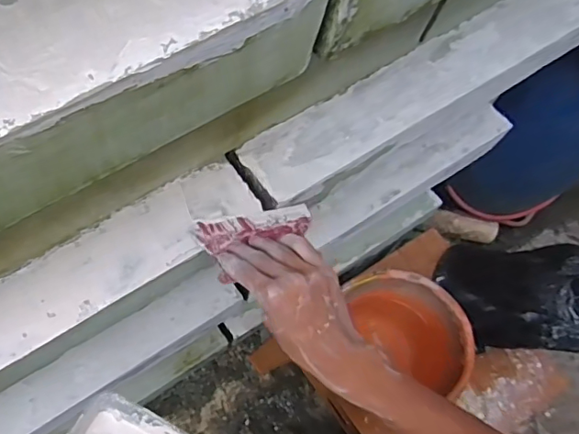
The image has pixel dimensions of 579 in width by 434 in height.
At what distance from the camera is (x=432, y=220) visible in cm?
183.4

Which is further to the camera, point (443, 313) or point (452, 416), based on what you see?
point (443, 313)

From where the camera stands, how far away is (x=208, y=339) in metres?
1.048

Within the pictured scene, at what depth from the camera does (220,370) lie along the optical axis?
1.503 metres

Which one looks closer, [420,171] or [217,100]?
[217,100]

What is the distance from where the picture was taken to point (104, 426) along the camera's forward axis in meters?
0.480

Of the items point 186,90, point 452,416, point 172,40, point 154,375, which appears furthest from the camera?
point 154,375

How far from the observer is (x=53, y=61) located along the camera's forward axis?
26.4 cm

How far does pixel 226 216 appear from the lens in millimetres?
557

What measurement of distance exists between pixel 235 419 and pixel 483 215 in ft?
3.418

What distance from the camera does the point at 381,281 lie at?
1.086 m

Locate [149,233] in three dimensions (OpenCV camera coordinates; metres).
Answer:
(-0.151, 0.018, 0.533)

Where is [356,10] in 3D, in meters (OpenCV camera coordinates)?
(0.041, -0.134, 0.370)

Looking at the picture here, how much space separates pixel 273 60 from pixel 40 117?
16.2 cm

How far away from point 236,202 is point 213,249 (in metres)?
0.071

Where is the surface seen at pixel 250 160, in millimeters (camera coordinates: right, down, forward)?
(-47, -63, 595)

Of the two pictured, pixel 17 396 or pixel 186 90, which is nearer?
pixel 186 90

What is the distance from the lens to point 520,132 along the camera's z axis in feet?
4.901

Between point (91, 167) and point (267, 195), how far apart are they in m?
0.298

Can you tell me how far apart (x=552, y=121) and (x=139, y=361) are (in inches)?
46.05

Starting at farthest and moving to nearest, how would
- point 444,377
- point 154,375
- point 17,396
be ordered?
point 444,377, point 154,375, point 17,396

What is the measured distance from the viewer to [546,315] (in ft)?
3.507

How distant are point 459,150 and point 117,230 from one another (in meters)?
0.701
